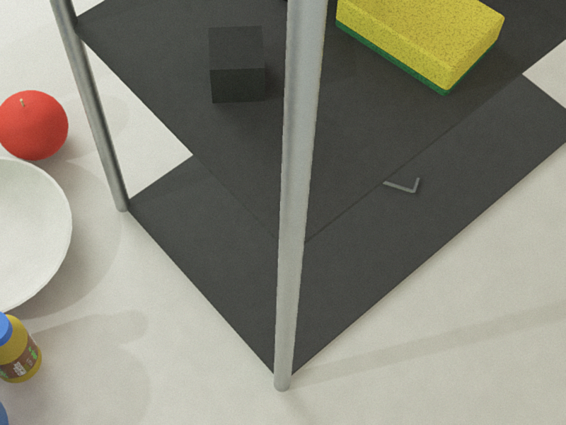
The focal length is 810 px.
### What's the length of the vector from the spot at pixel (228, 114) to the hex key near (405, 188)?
approx. 13 in

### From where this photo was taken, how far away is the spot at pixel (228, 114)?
approx. 23 in

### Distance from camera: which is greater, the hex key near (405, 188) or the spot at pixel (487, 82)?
the hex key near (405, 188)

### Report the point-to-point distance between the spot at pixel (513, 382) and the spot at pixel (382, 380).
approx. 5 in

